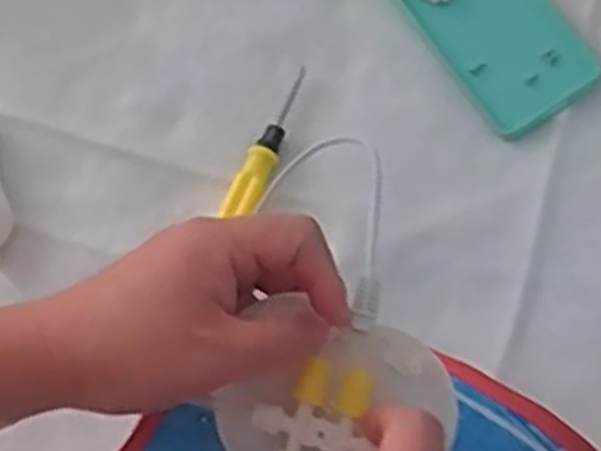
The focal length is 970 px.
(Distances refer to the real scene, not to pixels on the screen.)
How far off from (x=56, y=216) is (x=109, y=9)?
143 mm

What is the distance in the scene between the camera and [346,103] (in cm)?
60.2

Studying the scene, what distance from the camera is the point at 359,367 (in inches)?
16.77

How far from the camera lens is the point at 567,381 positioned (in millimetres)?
523

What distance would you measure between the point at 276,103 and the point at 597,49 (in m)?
0.197

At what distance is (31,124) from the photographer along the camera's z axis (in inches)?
23.74

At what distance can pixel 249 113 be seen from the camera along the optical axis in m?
0.598

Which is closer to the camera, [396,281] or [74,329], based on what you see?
[74,329]

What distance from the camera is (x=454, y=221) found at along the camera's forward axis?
0.566m

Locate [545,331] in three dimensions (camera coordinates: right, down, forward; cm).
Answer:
(13.5, 5.8, 53.6)

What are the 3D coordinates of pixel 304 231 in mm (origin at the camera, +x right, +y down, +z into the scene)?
(2, 3, 407)

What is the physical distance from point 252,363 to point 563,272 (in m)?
0.229

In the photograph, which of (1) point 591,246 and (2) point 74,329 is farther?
(1) point 591,246

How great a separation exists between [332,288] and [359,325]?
0.025m

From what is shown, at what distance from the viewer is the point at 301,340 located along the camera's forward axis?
40.6 centimetres

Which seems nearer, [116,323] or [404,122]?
[116,323]

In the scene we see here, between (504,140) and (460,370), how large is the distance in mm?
178

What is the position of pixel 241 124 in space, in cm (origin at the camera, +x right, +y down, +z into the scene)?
(-3.6, -6.2, 59.5)

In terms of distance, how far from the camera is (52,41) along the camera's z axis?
62.4 centimetres

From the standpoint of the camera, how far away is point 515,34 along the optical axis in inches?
23.62

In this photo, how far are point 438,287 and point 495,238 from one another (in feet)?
0.146
